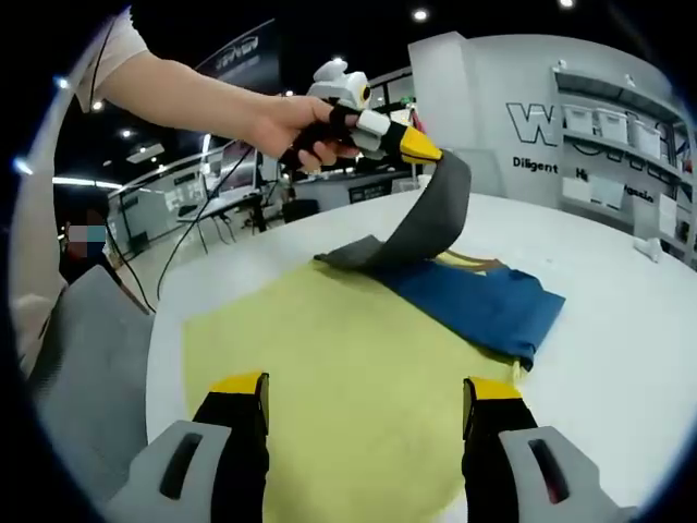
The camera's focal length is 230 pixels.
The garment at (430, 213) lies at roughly 0.24 m from the camera.
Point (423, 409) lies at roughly 0.15 m from the camera.
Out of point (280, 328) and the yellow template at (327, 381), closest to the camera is the yellow template at (327, 381).
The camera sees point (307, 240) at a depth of 0.55 m.
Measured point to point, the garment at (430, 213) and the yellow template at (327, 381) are 0.20 m apart.
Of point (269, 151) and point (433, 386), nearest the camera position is point (433, 386).
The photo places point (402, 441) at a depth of 0.13 m.
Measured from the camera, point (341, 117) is 0.21 m away.
